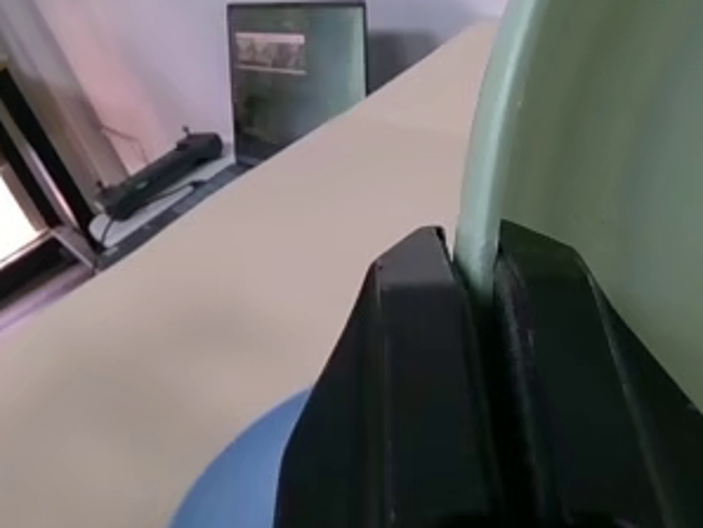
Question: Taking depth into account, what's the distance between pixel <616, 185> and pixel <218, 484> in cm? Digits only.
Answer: 39.1

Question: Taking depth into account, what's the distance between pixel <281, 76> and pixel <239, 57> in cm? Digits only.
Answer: 10.2

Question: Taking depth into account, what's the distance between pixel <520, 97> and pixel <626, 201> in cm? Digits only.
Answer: 3.7

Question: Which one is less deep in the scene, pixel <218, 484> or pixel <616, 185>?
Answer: pixel <616, 185>

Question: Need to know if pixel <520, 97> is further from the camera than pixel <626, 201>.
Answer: No.

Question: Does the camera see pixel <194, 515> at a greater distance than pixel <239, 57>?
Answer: No.

